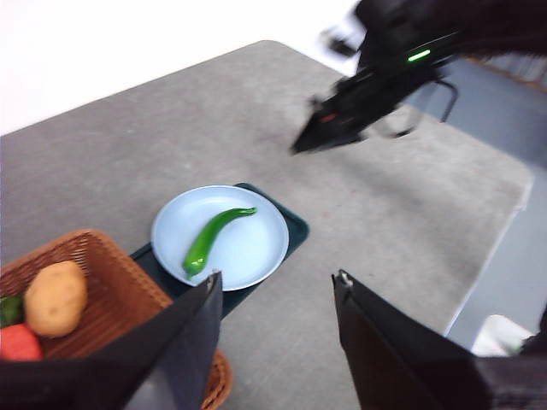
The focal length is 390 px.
sideways and up-down fingertip shift to the wicker basket @ (124, 298): 8 inches to the left and 8 inches down
the long glossy green pepper @ (194, 262) lateral offset from jaws: 5 inches to the left
TCP to the long glossy green pepper @ (194, 262) along tool axis: 15 inches
the wicker basket @ (124, 298) ahead of fingertips along the tool axis: 12 inches
